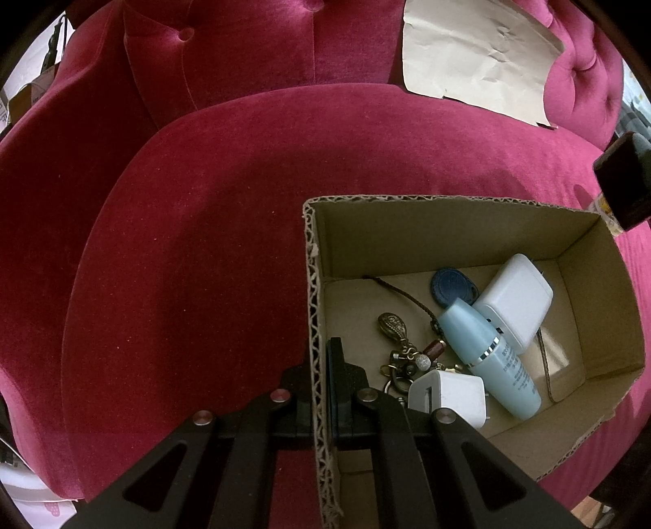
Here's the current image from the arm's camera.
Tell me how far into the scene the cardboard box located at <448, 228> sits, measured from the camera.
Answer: 10.4 centimeters
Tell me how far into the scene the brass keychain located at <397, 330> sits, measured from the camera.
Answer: 12.6 centimeters
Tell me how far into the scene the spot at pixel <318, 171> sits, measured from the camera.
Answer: 18.6 centimeters
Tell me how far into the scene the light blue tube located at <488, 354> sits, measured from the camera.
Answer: 10.3 centimeters
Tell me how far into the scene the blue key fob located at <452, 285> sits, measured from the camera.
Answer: 13.7 centimeters
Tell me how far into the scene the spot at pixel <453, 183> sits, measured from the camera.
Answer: 17.6 centimeters
